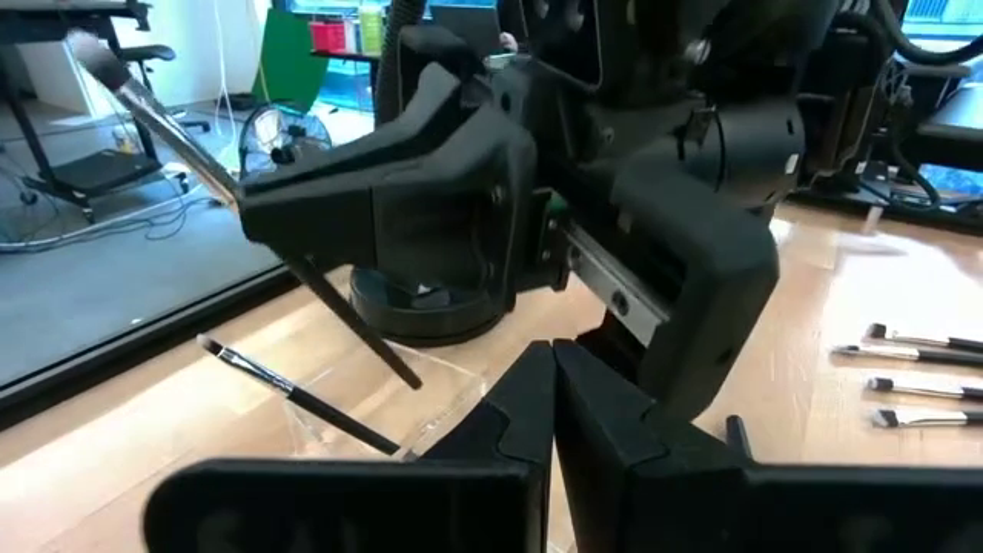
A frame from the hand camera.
Input: Before grasping the thin dark-handled makeup brush at x=879, y=331, does the gripper need to go left? Return a boolean.
Output: false
Input: How far in the gripper's pointing direction does the thin dark-handled makeup brush at x=879, y=331 lie beyond the fingertips? Roughly is fine. Say it as you would aloud.
Output: twenty-five centimetres
